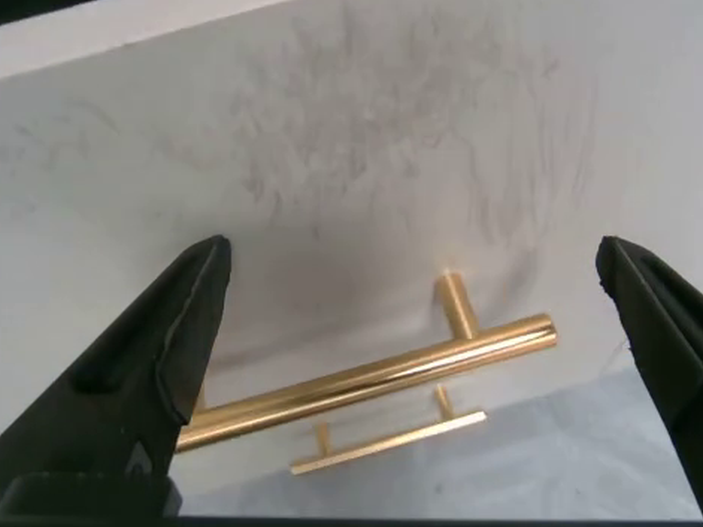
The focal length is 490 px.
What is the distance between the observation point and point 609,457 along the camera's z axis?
48.2 centimetres

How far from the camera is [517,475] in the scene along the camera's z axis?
489mm

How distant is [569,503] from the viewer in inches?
18.78

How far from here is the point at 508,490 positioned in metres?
0.487

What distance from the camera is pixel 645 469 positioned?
472mm
